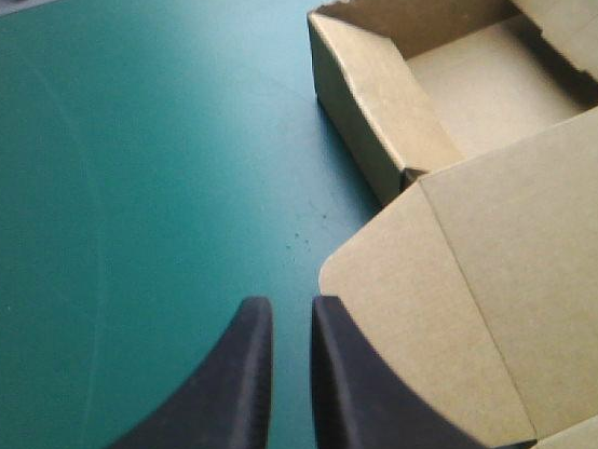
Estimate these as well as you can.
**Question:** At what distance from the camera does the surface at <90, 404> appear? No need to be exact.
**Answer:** 40 cm from the camera.

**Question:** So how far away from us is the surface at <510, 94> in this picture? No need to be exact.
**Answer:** The depth is 50 cm.

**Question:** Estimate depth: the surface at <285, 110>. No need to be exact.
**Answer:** It's about 52 cm away.

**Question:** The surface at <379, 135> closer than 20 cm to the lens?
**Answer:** no

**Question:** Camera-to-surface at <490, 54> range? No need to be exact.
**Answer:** Somewhere near 53 cm.

